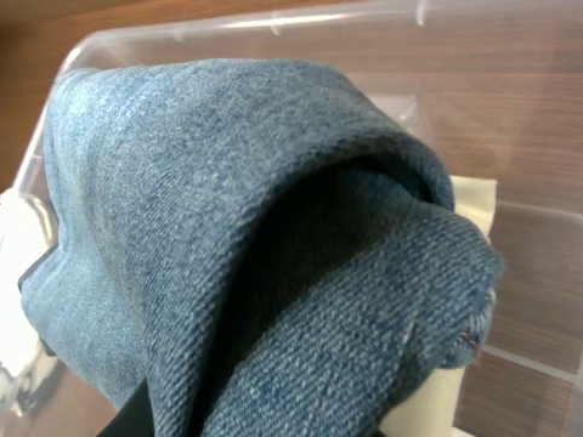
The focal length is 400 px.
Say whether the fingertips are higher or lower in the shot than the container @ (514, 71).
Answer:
The fingertips are lower in the shot.
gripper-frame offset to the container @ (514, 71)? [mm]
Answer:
It's 151 millimetres to the right, 55 millimetres up and 166 millimetres forward.
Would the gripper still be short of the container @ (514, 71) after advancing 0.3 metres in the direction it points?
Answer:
no
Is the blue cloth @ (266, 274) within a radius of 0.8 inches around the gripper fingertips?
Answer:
no
